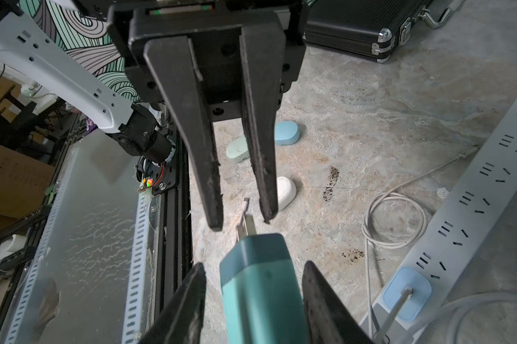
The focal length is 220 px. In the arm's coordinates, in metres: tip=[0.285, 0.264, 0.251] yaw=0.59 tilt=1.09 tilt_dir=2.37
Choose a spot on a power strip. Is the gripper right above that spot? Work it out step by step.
Power strip: at (439, 255)
Where the gripper would land: (319, 293)
Gap right in the image ≈ 0.137 m
Gap up in the image ≈ 0.032 m
Image right, in the arm's axes = (cos(yaw), sin(yaw)) = (cos(0.59), sin(0.59)) = (0.831, 0.556)
Image up, in the arm's axes = (-sin(yaw), cos(yaw)) = (-0.556, 0.831)
Move = gap right × image right + gap up × image up = 0.137 × (0.831, 0.556) + 0.032 × (-0.556, 0.831) = (0.096, 0.103) m
New position = tip + move = (0.285, 0.264) + (0.096, 0.103) = (0.381, 0.367) m
Length of the move = √(0.096² + 0.103²) = 0.141 m
Lined up (within 0.02 m)? 0.141 ≥ 0.02, so no
